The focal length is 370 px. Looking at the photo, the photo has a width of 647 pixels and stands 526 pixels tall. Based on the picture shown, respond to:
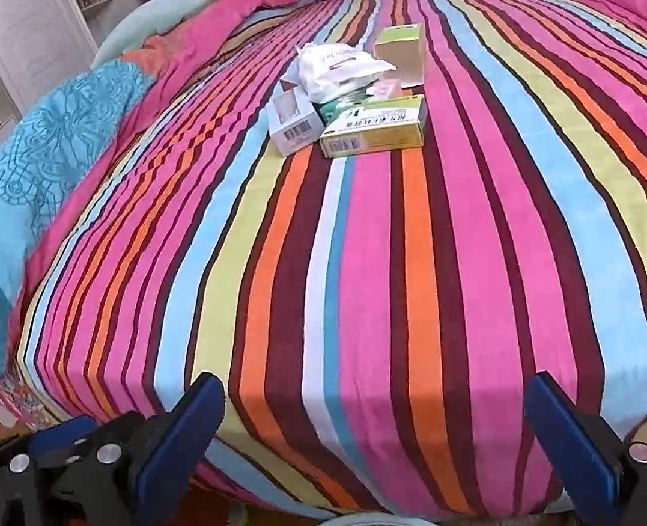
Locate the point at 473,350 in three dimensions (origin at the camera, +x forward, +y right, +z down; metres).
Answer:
(0.163, 0.071, 0.042)

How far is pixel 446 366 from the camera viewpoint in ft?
0.538

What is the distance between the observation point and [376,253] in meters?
0.215

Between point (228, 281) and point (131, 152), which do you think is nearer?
point (228, 281)

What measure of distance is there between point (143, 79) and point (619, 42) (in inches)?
34.86

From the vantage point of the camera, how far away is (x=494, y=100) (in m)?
0.292

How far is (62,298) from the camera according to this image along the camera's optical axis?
34.5cm

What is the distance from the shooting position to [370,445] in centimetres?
18.2

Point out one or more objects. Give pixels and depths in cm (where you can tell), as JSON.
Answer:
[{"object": "striped bed", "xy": [431, 266], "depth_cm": 19.6}, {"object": "blue blanket", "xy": [40, 145]}, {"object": "yellow-green box", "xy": [373, 134], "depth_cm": 27.9}, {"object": "white crumpled packet", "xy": [337, 66], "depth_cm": 32.7}]

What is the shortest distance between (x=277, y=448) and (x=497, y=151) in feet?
0.849

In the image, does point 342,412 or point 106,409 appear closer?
point 342,412

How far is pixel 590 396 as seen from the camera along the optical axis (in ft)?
0.437

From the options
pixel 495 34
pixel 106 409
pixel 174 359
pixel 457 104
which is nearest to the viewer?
pixel 174 359

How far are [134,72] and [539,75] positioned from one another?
768 millimetres

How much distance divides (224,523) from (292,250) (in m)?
0.515

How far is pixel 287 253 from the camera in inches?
9.62

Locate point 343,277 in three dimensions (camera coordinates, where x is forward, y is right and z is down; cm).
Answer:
(21.4, 1.1, 0.8)

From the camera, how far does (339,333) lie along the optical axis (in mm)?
195
